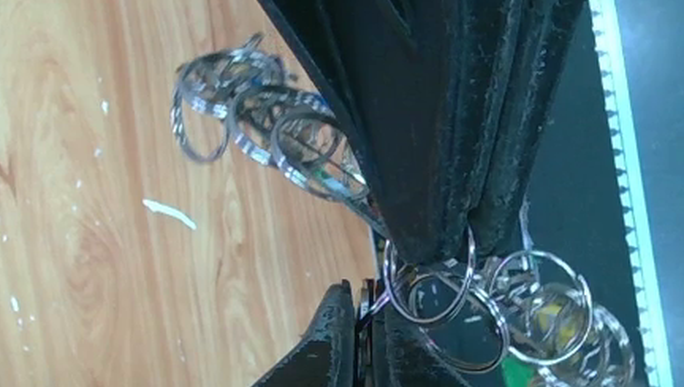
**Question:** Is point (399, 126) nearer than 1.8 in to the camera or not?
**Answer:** no

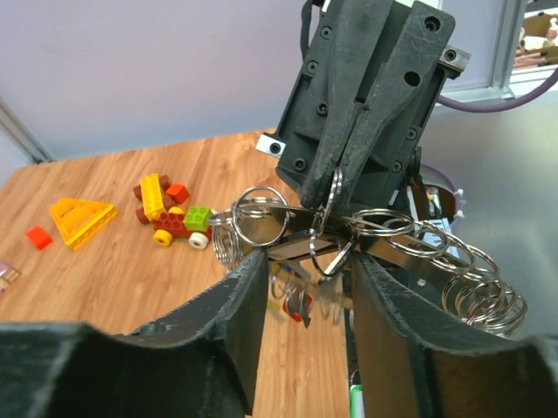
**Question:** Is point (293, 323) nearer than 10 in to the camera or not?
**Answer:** no

